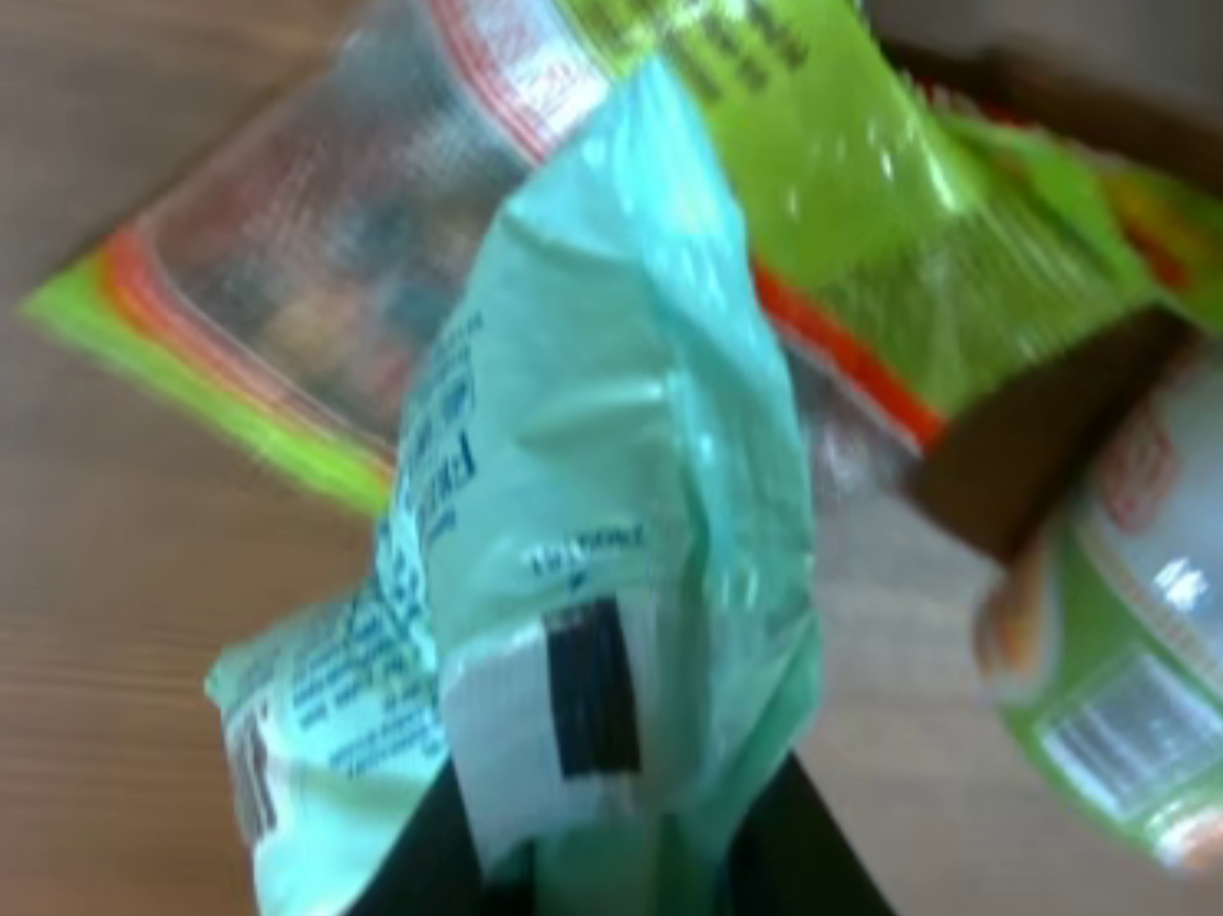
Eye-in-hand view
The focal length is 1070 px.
Please work out how wide the barcode label near (1138, 736) is. (in cm) Leave out the unit. 2.2
closest to cam between the barcode label near (1138, 736) and the pale green packet near (581, 627)? pale green packet
